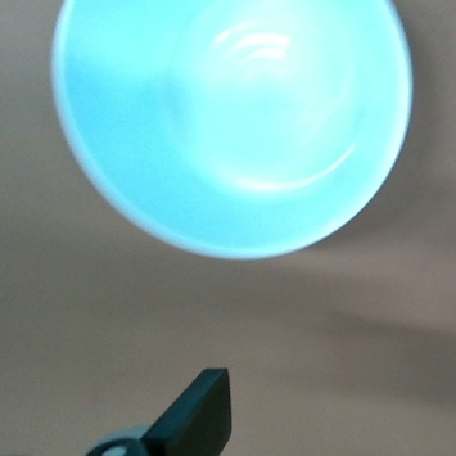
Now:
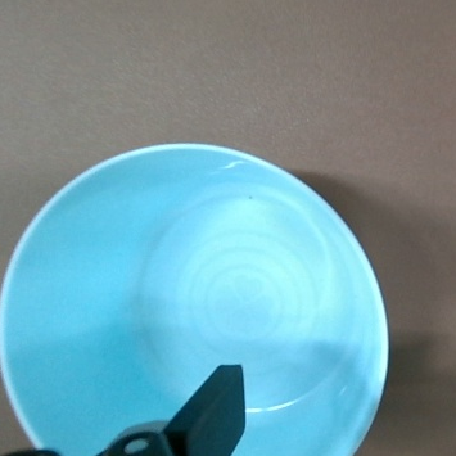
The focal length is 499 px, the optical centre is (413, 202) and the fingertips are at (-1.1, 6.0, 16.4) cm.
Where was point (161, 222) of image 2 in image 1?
out of view
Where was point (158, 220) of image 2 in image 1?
out of view
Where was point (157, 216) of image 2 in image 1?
out of view
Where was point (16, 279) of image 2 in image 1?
out of view
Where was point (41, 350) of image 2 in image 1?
[91, 75]
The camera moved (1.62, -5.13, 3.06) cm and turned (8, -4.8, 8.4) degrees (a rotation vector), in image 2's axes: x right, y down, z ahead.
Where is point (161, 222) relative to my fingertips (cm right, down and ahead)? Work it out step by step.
Same point in image 1: out of view, so can't triangulate
Depth ≈ 17.8 cm
Right of the camera = (x - centre x) × depth / focal length = (161 - 413) × 17.8 / 499 = -9.0 cm
Down from the camera = (y - centre y) × depth / focal length = (222 - 202) × 17.8 / 499 = 0.7 cm
Offset = (right, down, depth) - fingertips = (-9.0, 0.7, 17.8) - (-1.1, 6.0, 16.4) = (-7.9, -5.3, 1.4) cm
Would closing now pinch that exact spot? no
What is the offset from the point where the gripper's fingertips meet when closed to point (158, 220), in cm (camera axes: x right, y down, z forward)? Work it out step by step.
Same point in image 1: out of view, so can't triangulate
Depth ≈ 17.7 cm
Right of the camera = (x - centre x) × depth / focal length = (158 - 413) × 17.7 / 499 = -9.0 cm
Down from the camera = (y - centre y) × depth / focal length = (220 - 202) × 17.7 / 499 = 0.6 cm
Offset = (right, down, depth) - fingertips = (-9.0, 0.6, 17.7) - (-1.1, 6.0, 16.4) = (-7.9, -5.4, 1.3) cm
Would closing now pinch that exact spot? no
